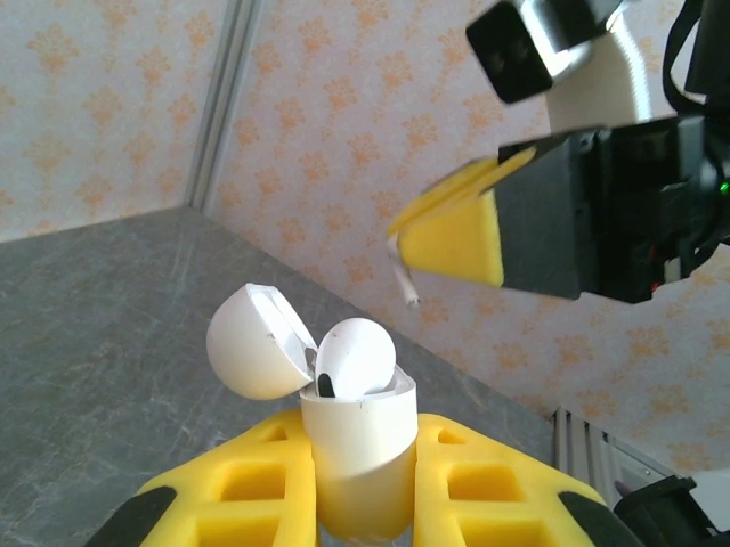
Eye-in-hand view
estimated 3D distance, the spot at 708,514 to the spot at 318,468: 41.3 centimeters
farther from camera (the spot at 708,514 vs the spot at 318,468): the spot at 708,514
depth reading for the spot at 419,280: 73.1 centimeters
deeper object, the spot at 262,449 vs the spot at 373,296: the spot at 373,296
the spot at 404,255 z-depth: 17.4 centimeters
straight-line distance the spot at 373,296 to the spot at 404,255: 60.0 centimeters
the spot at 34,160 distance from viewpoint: 55.0 centimeters
